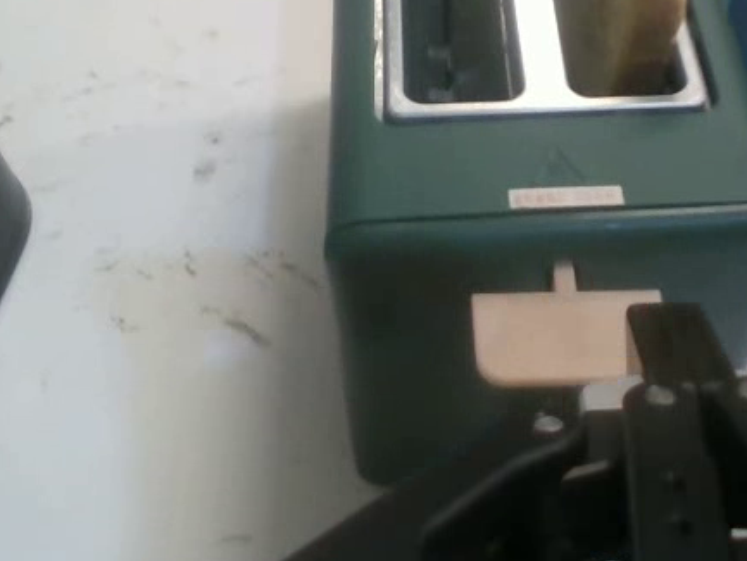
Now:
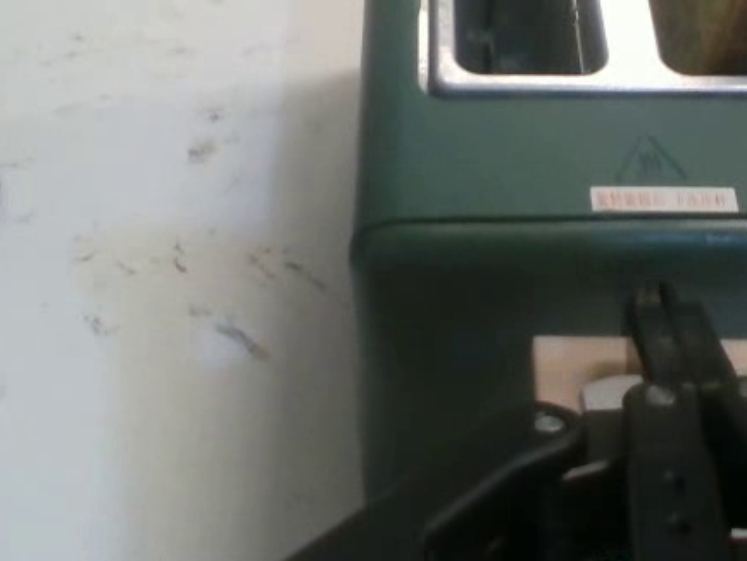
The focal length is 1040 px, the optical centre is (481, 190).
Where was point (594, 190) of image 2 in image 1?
[511, 192]
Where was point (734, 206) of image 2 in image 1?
[620, 200]
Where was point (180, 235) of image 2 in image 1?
[189, 244]
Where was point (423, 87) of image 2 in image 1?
[378, 116]
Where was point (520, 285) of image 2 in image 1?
[458, 268]
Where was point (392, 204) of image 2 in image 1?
[354, 210]
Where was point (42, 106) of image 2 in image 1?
[63, 136]
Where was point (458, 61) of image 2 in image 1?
[406, 93]
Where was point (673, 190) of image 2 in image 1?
[574, 189]
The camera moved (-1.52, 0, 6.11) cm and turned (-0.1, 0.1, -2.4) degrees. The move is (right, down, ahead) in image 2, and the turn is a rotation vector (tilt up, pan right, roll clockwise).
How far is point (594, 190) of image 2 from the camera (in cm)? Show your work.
Same point in image 1: (511, 192)
Lens distortion: small
Without the rotation = (511, 192) rotated by (0.1, -0.1, 2.4) degrees = (509, 191)
Shift in x = 509 − 594 = -85 px
Pixels from centre = 509 − 481 = 28 px
Depth = (focal length × move right − pixels from centre × move ahead) ÷ shift = (1040 × (-1.52) − 28 × 6.11) ÷ (-85) = (-1580.8 − 171.08) ÷ (-85) = -1751.88 ÷ (-85) = 20.6 cm
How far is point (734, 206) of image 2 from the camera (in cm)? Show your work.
Same point in image 1: (620, 200)
Lens distortion: small
Without the rotation = (620, 200) rotated by (0.1, -0.1, 2.4) degrees = (618, 204)
Shift in x = 618 − 734 = -116 px
Pixels from centre = 618 − 481 = 137 px
Depth = (focal length × move right − pixels from centre × move ahead) ÷ shift = (1040 × (-1.52) − 137 × 6.11) ÷ (-116) = (-1580.8 − 837.07) ÷ (-116) = -2417.87 ÷ (-116) = 20.8 cm
